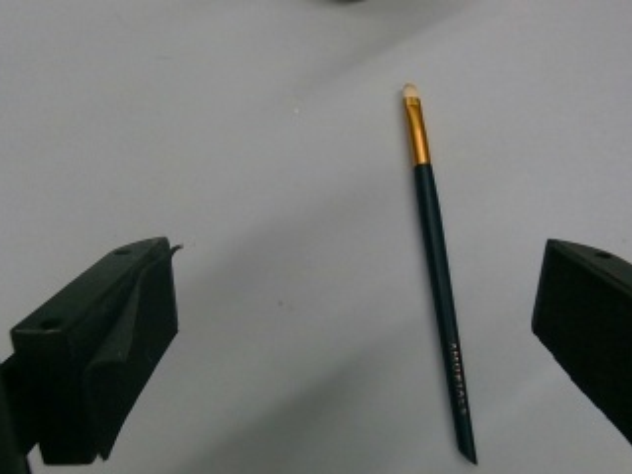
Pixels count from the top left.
The distance from the camera to the brush near (433, 257) is 16.2 centimetres.
From the viewpoint of this photo, the spot at pixel (101, 188) is 17.8 centimetres away.
A string stretched from the brush near (433, 257) to the spot at pixel (390, 30) would measure 12.0 centimetres.
The distance between the camera and the spot at pixel (26, 372) comes out to 6.1 centimetres.
